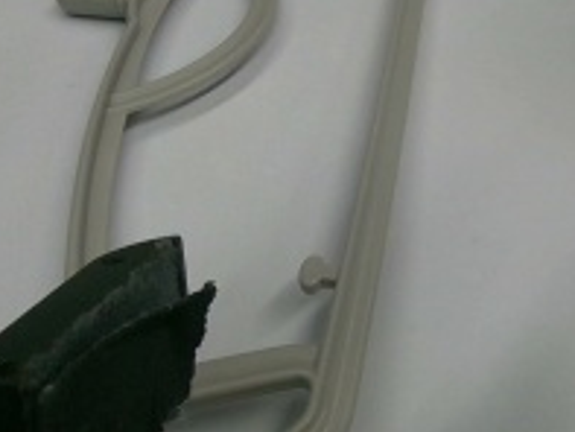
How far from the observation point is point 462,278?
181 millimetres

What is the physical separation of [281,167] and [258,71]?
0.165 ft

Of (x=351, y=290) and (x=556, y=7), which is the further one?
(x=556, y=7)

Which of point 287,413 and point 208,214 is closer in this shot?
point 287,413

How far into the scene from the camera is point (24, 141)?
0.746 ft

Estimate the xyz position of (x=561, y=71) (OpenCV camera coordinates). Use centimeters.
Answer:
(10.8, -5.8, 23.6)

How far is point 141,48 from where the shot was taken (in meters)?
0.254

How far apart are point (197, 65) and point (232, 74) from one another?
1.3cm

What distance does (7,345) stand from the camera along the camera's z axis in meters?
0.072

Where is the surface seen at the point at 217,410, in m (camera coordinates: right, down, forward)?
(-0.016, 0.048, 0.163)

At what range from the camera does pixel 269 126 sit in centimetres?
22.5

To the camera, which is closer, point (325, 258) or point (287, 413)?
point (287, 413)

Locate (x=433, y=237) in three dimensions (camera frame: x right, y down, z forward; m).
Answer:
(0.045, 0.007, 0.191)

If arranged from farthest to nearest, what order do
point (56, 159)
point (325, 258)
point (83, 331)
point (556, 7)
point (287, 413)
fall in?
1. point (556, 7)
2. point (56, 159)
3. point (325, 258)
4. point (287, 413)
5. point (83, 331)

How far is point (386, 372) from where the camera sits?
16.5 centimetres

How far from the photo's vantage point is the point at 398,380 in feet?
0.534

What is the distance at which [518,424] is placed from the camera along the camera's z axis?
0.152 m

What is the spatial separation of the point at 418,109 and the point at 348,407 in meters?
0.117

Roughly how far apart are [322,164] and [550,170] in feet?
0.254

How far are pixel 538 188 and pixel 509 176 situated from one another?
10 mm

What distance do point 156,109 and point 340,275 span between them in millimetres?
95

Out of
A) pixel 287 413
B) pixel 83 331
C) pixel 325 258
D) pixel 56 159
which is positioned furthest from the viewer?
pixel 56 159

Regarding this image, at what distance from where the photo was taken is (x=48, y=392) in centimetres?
6.6
